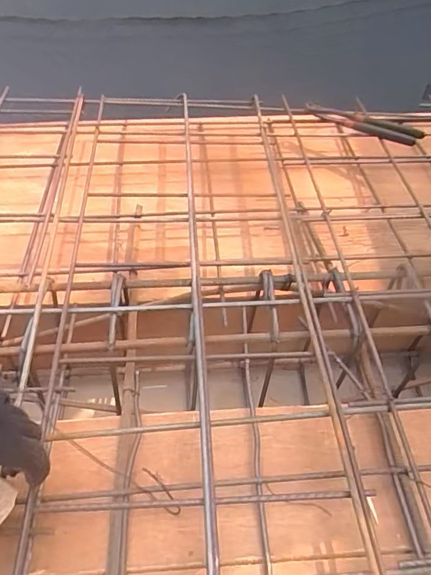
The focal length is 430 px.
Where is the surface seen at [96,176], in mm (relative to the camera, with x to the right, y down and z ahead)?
(-236, -220, 853)

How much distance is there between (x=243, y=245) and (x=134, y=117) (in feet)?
1.337

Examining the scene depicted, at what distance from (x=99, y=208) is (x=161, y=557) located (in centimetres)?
54.8

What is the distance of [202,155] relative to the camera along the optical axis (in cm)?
85.3

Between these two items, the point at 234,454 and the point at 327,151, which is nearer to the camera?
the point at 234,454

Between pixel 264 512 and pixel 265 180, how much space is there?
0.616 m

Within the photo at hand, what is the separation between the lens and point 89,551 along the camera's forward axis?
418 mm

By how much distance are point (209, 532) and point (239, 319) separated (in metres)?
0.333

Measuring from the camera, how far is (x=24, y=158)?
85.3cm

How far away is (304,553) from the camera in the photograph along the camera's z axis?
422 mm

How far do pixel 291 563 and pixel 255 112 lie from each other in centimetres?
82.6

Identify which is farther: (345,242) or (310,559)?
(345,242)

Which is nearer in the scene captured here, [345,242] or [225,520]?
[225,520]

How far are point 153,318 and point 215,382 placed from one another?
203mm

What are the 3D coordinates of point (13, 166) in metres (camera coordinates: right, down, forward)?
(-0.401, -0.241, 0.852)

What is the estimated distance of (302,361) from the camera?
2.586ft

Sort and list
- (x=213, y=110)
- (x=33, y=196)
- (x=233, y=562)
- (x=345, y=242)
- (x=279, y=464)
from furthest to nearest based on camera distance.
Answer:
1. (x=213, y=110)
2. (x=33, y=196)
3. (x=345, y=242)
4. (x=279, y=464)
5. (x=233, y=562)

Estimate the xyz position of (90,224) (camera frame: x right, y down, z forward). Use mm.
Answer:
(-217, -111, 744)

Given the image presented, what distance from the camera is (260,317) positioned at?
0.646 m

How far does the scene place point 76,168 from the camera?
843mm

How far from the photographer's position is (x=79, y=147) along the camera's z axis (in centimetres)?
94.6

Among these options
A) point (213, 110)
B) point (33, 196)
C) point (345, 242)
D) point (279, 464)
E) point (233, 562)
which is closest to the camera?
point (233, 562)

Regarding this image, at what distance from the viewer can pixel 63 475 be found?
46.8 cm
